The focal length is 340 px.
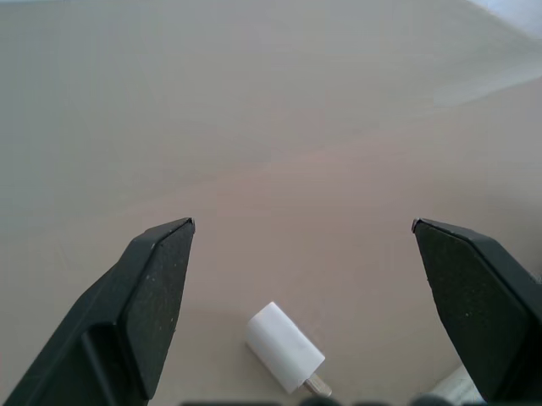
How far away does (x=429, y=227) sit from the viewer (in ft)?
0.31

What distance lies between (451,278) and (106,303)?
0.08m

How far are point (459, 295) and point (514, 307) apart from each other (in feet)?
0.06

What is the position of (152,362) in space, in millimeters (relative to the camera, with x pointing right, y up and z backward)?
(-25, -34, -70)

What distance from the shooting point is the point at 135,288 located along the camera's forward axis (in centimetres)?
6.4

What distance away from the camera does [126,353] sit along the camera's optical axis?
0.203 feet

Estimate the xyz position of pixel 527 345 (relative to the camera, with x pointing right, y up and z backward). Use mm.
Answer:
(47, -26, -61)

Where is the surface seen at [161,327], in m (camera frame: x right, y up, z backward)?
(-0.025, -0.028, -0.076)

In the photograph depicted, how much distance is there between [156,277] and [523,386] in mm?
77

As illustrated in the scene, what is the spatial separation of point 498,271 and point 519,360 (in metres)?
0.02

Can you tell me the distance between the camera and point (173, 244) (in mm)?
85

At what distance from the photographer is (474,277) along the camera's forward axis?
0.07m

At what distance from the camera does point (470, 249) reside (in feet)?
0.25

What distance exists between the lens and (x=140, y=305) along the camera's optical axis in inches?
2.54

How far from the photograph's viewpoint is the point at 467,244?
0.252 ft

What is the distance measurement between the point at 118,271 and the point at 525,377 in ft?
0.27

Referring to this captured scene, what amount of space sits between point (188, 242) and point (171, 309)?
2.4 cm

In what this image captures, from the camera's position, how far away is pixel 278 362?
0.20 metres
